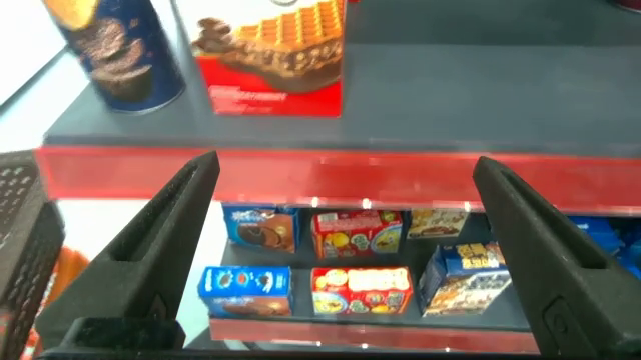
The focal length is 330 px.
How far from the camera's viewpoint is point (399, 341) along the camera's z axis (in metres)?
0.46

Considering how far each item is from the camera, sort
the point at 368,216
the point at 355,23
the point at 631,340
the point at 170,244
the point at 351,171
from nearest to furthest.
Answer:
the point at 631,340
the point at 170,244
the point at 351,171
the point at 355,23
the point at 368,216

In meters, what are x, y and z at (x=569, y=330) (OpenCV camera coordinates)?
(0.058, 0.034, 0.075)

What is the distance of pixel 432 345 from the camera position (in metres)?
0.47

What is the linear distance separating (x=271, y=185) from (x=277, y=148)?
2.2 centimetres

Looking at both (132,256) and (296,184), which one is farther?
(296,184)

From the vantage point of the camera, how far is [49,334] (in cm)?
6.2

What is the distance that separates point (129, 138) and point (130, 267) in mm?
153

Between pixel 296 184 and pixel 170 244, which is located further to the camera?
pixel 296 184

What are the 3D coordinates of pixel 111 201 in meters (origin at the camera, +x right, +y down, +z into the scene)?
(-0.138, 0.011, 0.216)

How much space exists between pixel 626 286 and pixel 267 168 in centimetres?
15.3

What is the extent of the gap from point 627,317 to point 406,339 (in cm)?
44.3

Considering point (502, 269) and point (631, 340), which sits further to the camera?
point (502, 269)

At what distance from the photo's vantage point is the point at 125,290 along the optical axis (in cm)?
7.0

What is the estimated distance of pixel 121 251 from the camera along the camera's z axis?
8.0cm

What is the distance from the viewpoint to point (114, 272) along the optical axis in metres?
0.07

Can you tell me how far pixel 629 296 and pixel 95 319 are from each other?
0.11 m

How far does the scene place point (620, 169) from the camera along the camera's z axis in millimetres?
186

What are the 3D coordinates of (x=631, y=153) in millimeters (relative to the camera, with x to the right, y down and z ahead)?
(184, -18, 190)

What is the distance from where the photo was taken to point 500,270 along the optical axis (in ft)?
1.25

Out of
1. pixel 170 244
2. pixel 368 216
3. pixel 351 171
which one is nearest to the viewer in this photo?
pixel 170 244

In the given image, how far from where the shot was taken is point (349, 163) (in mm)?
182

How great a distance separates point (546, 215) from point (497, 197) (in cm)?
1.7
